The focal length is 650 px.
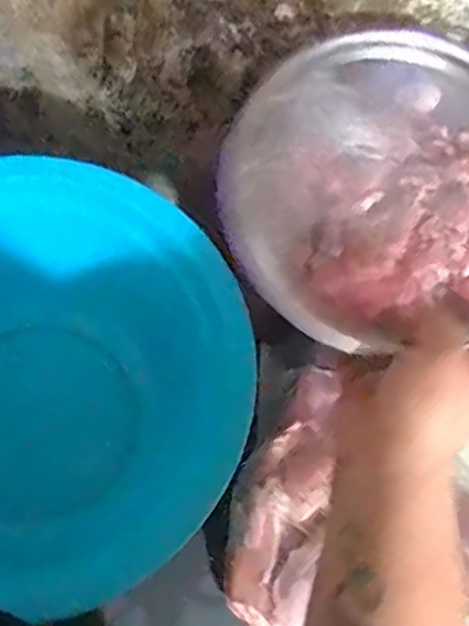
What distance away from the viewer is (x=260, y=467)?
58.3 centimetres

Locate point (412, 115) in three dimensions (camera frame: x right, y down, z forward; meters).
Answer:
(0.152, -0.173, 0.628)

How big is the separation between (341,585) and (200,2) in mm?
582

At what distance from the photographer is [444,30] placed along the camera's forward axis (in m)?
0.725

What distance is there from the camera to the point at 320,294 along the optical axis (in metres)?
0.568

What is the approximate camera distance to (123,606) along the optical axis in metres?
0.563

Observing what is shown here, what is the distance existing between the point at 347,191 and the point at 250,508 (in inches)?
11.17

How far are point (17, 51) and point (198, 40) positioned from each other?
20.0cm

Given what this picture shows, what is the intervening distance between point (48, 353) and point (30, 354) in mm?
19

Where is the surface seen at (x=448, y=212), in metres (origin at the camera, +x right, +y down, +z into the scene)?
(0.169, -0.079, 0.571)

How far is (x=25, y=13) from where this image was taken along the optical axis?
0.685 metres

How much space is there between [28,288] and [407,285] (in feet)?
1.157

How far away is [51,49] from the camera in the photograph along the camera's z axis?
721 mm

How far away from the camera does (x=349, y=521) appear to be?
0.364 metres

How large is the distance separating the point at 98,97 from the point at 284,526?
1.715ft

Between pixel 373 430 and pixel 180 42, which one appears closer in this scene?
pixel 373 430

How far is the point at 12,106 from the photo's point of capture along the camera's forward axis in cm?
77.3

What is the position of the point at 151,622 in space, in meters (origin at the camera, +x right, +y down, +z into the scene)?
(-0.079, 0.289, 0.586)

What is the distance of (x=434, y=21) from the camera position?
71.9 cm
